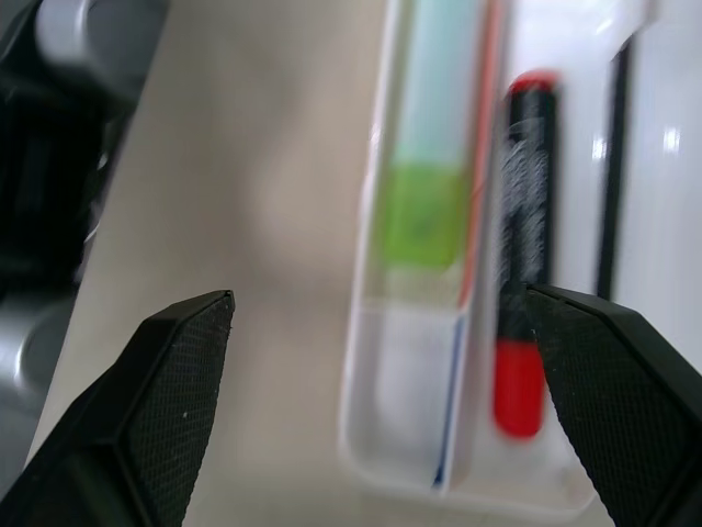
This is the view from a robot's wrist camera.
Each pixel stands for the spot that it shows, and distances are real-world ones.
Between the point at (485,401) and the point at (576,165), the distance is 10 centimetres.
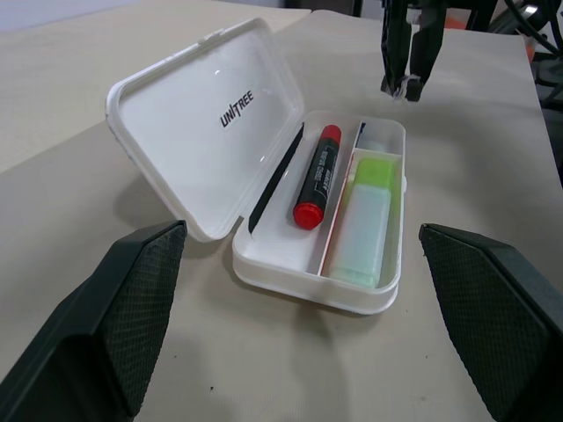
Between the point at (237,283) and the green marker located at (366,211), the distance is 9 centimetres.
